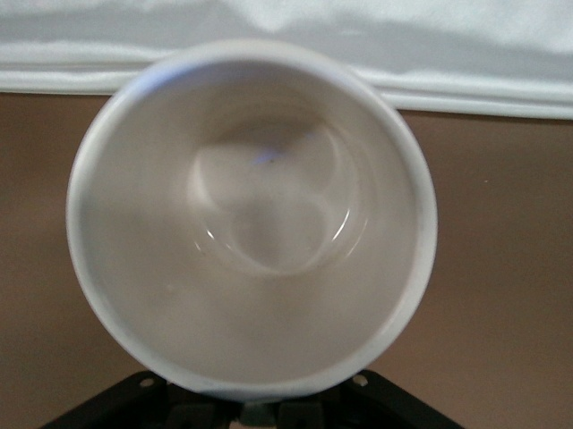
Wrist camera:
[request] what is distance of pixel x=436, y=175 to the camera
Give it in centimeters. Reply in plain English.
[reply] Pixel x=436, y=175 has a depth from the camera of 24.4cm.
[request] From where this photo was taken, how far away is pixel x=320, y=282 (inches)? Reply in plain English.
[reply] The distance from the camera to pixel x=320, y=282 is 6.0in.
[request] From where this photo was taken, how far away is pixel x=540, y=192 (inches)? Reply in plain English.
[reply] Along the camera's viewing axis, pixel x=540, y=192 is 9.6in out.
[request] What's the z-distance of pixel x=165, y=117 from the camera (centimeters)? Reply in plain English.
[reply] The range from the camera to pixel x=165, y=117 is 11.7cm.
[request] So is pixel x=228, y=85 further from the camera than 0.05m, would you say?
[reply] yes
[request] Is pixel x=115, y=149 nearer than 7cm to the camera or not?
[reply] no
